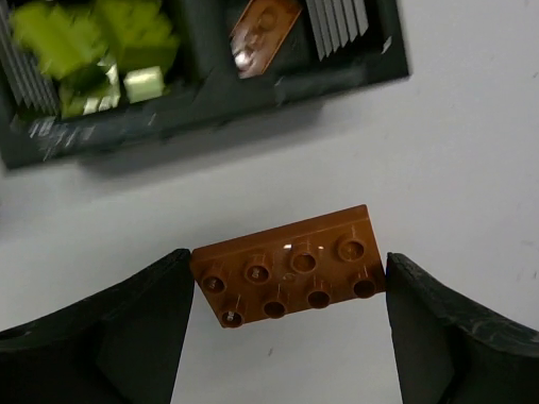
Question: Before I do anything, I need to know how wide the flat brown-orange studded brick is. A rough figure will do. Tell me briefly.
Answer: 3 centimetres or so.

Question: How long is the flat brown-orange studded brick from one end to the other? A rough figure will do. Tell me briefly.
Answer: Estimated 6 centimetres.

